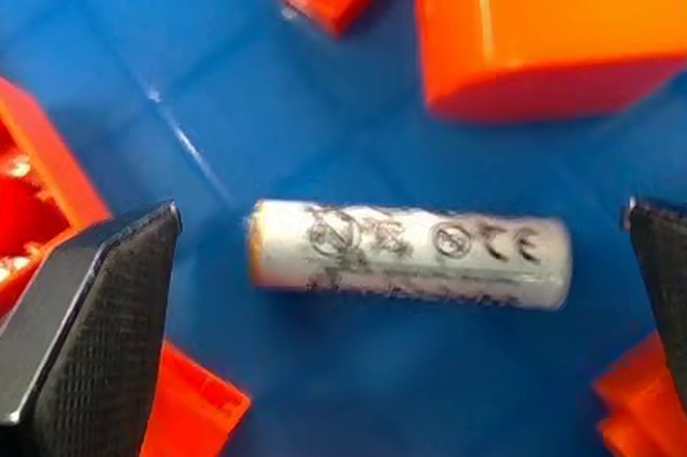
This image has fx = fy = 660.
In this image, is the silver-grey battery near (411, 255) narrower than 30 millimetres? yes
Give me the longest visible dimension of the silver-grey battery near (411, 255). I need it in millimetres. 48 millimetres
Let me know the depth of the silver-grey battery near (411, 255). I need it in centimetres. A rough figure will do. 10 centimetres
